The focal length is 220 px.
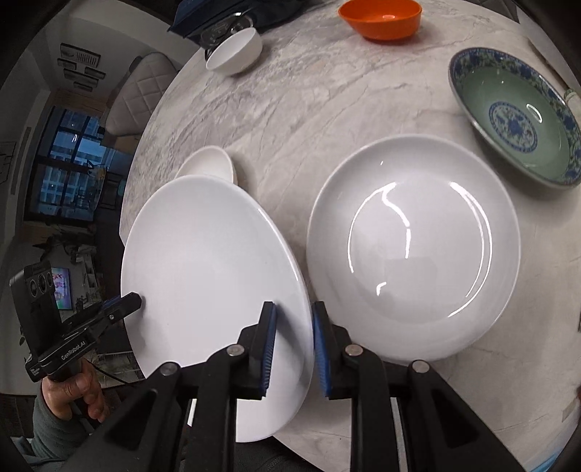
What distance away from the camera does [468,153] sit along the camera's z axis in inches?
5.13

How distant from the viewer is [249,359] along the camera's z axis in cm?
7.5

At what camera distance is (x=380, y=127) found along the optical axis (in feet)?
0.58

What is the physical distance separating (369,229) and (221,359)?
0.502 feet

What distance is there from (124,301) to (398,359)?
26.9 cm

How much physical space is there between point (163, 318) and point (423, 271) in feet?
0.76

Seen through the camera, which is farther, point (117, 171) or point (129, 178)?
point (117, 171)

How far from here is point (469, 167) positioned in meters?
0.14

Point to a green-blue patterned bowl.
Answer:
(515, 120)

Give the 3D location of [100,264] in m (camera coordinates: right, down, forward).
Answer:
(-3.645, 0.242, 3.079)

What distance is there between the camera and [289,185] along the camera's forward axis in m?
0.22

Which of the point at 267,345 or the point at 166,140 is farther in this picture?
the point at 166,140

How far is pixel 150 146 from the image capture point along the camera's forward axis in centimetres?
44.8

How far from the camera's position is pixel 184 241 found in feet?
0.52

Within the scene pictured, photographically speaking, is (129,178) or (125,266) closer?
(125,266)

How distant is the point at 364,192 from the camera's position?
184mm

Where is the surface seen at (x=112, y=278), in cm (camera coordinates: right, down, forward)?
(-290.4, 44.1, 273.0)

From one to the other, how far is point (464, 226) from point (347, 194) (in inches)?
4.22
